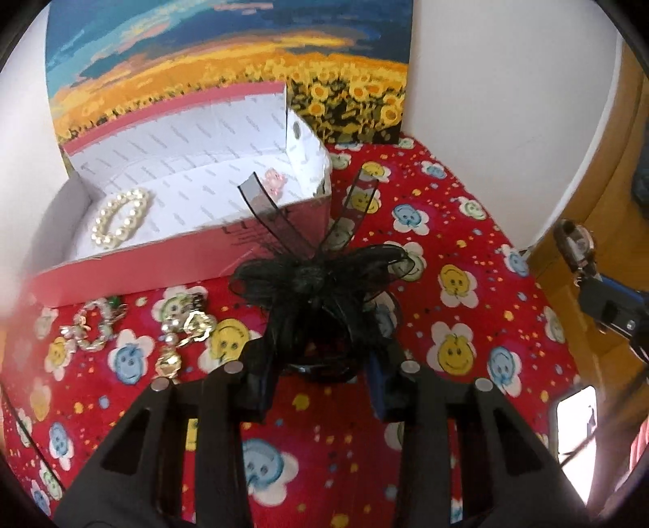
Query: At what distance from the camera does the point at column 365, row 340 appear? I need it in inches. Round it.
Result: approx. 3 inches
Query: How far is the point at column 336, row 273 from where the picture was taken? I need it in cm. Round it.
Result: approx. 10 centimeters
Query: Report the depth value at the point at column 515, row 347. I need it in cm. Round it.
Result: approx. 13 centimeters
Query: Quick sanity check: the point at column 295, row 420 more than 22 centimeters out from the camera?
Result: no
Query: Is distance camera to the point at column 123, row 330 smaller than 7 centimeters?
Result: no
